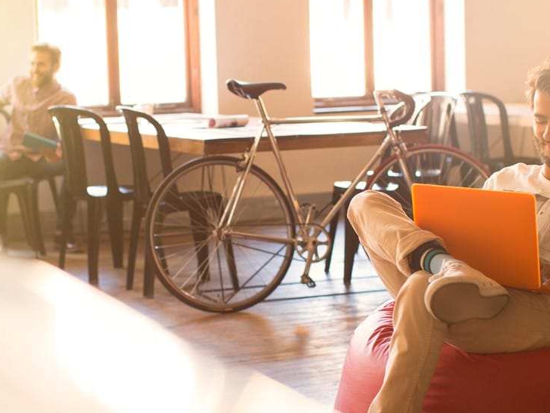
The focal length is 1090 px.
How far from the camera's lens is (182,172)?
4487 mm

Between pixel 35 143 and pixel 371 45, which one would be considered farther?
pixel 371 45

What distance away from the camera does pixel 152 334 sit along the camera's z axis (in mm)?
4214

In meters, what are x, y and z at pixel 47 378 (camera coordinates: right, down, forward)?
(-0.75, 0.57, 3.58)

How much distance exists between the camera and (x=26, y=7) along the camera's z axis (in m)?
6.80

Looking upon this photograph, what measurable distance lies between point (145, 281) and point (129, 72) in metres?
2.86

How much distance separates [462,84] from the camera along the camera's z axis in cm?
808

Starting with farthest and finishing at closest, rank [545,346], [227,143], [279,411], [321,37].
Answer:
[321,37]
[227,143]
[279,411]
[545,346]

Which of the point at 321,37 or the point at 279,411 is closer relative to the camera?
the point at 279,411

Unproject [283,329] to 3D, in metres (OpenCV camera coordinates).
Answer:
(0.03, 0.48, 4.26)

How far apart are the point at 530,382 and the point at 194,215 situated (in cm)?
242

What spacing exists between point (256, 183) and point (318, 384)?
4.14 ft

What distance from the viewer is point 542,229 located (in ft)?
8.80

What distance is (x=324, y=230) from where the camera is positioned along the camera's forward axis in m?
4.58

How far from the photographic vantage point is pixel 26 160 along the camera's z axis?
6162 mm

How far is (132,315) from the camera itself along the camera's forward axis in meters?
4.56

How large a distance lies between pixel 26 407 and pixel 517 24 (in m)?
5.88

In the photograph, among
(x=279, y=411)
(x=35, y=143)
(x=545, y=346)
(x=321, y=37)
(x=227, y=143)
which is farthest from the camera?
(x=321, y=37)

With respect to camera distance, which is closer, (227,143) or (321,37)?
(227,143)

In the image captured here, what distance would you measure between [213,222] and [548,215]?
6.85 feet

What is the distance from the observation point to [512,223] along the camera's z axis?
2.45 metres

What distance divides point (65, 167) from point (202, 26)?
8.24ft

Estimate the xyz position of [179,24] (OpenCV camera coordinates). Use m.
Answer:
(-0.66, -1.27, 7.61)
